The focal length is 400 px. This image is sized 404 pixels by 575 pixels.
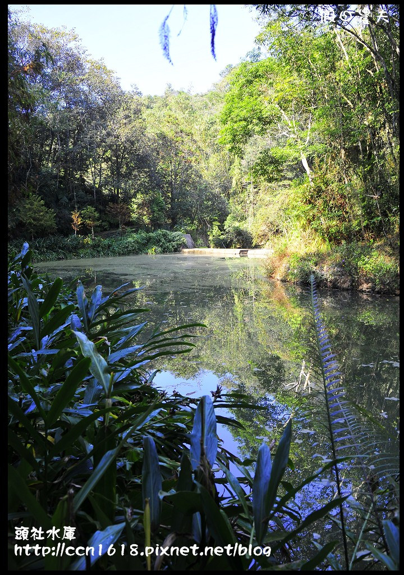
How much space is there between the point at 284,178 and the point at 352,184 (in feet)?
13.1

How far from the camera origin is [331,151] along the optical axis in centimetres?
791

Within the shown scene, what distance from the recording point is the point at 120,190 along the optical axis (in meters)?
18.3

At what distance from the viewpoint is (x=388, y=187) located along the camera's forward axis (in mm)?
6660

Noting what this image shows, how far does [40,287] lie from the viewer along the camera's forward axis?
9.63ft

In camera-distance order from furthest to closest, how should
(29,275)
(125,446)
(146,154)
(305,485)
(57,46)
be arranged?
(146,154), (57,46), (29,275), (305,485), (125,446)

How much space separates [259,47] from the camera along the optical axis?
29.6 feet

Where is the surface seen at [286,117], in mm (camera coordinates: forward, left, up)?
(9367, -1957, 3946)

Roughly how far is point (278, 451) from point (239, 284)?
23.3 feet

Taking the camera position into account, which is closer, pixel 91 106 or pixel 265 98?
pixel 265 98

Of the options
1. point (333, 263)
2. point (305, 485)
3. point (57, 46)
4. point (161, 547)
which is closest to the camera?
point (161, 547)

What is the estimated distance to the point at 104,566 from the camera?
1.87ft

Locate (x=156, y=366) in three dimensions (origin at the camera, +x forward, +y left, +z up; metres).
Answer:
(3.05, 0.34, -0.60)

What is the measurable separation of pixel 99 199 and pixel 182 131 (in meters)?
6.05

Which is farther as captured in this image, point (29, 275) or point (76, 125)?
point (76, 125)

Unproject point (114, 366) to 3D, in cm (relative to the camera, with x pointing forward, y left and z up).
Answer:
(128, 28, -25)

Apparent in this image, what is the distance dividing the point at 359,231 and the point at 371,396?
5.58m

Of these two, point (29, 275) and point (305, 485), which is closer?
point (305, 485)

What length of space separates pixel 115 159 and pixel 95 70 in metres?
3.53

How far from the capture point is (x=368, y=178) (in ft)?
23.2

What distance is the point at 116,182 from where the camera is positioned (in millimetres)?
17672

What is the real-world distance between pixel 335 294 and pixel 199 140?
16.9m

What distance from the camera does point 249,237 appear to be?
19.0 metres
